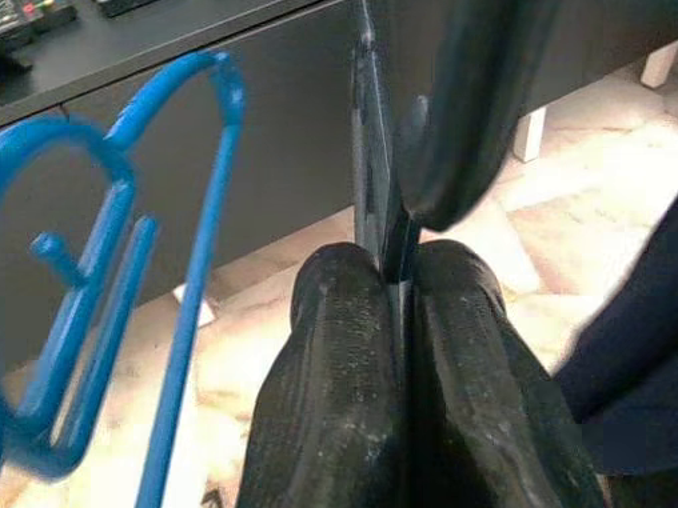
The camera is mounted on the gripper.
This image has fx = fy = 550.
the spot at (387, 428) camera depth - 5.7 cm
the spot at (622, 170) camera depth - 105.7 cm
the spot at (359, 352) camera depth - 6.4 cm
